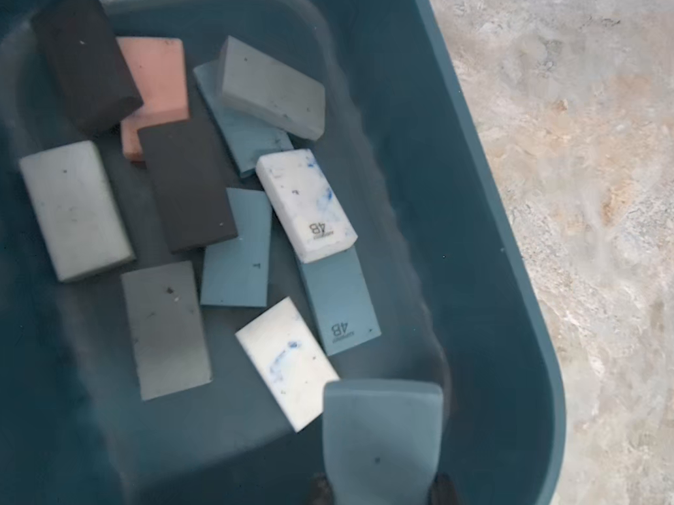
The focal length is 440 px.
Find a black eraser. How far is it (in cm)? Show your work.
Location: (74, 34)
Edges: (53, 76), (119, 49)
Span in pixels = √((119 − 53)² + (76 − 49)²) = 71 px
Actual span ≈ 2.5 cm
Depth = focal length × actual span / span in pixels = 440 × 2.5 / 71 = 15.5 cm
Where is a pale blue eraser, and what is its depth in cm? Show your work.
Location: (336, 287)
Edges: (313, 310), (368, 293)
Span in pixels = √((368 − 313)² + (310 − 293)²) = 58 px
Actual span ≈ 2.4 cm
Depth = focal length × actual span / span in pixels = 440 × 2.4 / 58 = 18.2 cm
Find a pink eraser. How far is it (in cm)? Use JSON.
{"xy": [153, 55], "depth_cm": 17.3}
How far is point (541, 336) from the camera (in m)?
0.150
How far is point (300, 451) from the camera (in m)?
0.180
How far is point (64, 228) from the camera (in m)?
0.157
